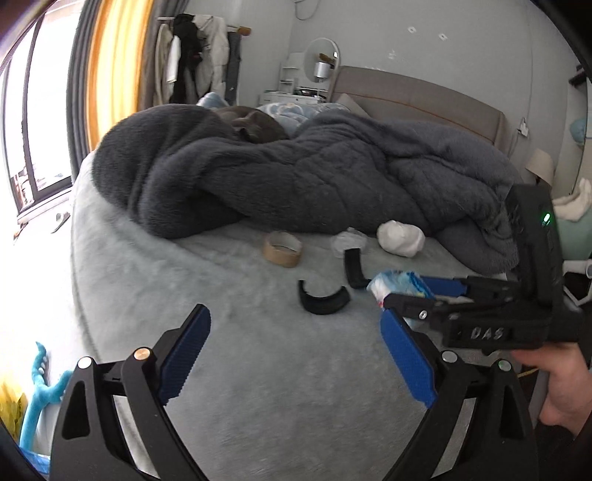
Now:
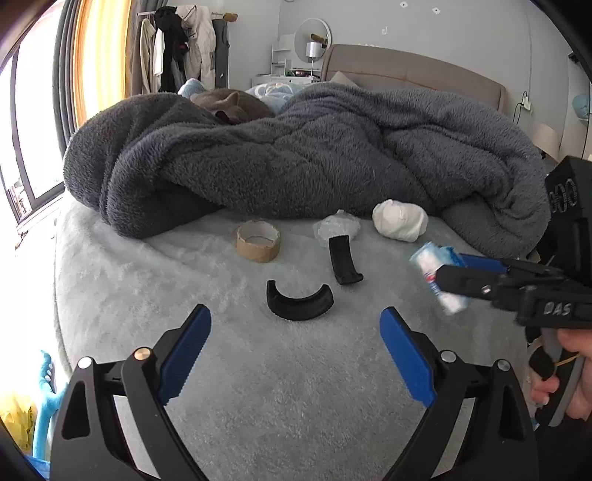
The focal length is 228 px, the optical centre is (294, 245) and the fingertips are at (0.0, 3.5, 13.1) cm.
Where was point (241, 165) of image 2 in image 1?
[271, 183]
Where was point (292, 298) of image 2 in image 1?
[314, 297]
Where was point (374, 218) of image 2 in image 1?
[379, 235]
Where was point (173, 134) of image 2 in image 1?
[214, 148]
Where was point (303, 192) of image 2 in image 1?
[321, 210]
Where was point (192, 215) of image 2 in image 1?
[219, 223]
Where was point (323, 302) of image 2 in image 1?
[341, 300]
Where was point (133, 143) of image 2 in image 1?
[173, 150]
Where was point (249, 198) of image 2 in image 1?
[276, 212]
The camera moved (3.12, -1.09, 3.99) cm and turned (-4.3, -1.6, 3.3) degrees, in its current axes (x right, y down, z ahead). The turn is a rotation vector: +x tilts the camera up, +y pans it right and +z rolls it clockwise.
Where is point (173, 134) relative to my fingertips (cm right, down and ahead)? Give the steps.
In image 1: (214, 148)
Lens distortion: too large to triangulate
Estimated depth ≈ 19.0 cm
Right of the camera ≈ -12.4 cm
Down from the camera ≈ -11.4 cm
From the fingertips = (right, down, depth) − fingertips = (-12.4, -11.4, 19.0) − (0.0, 3.5, 13.1) = (-12.4, -14.9, 5.9) cm
If I closed now, would that point be between the fingertips? no
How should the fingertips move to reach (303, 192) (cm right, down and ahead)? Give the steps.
In image 1: (321, 210)
Lens distortion: small
Corrected for the turn = (321, 210) rotated by (4.3, 1.6, -3.3) degrees = (325, 190)
Parallax in x = 325 − 303 = 22 px
Pixels from centre = 325 − 294 = 31 px
Depth = (focal length × move right − pixels from centre × move ahead) ÷ parallax = (228 × 3.12 − 31 × 3.99) ÷ 22 = (711.36 − 123.69) ÷ 22 = 587.67 ÷ 22 = 26.7 cm
Right of the camera = (x − centre x) × depth ÷ focal length = (303 − 294) × 26.7 ÷ 228 = 1.1 cm
Down from the camera = (y − centre y) × depth ÷ focal length = (192 − 245) × 26.7 ÷ 228 = -6.2 cm
From the fingertips = (right, down, depth) − fingertips = (1.1, -6.2, 26.7) − (0.0, 3.5, 13.1) = (1.1, -9.7, 13.6) cm
If I closed now, would that point be between the fingertips? no
